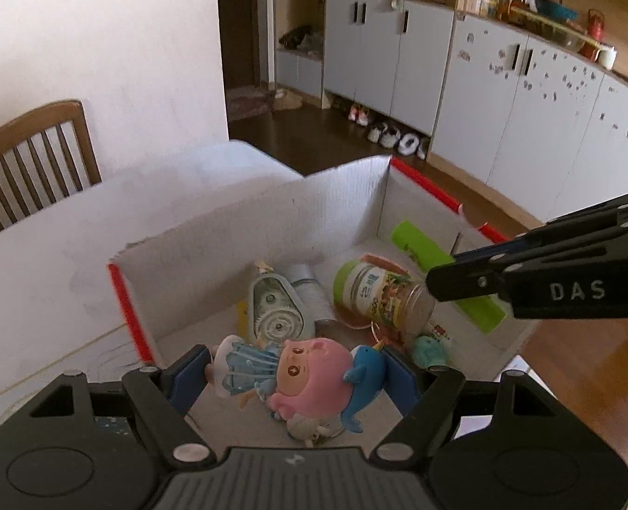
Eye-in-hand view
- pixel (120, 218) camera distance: 41 centimetres
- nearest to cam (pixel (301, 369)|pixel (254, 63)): pixel (301, 369)
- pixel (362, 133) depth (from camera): 229 centimetres
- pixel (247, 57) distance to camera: 263 centimetres
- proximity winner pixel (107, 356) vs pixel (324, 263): pixel (107, 356)
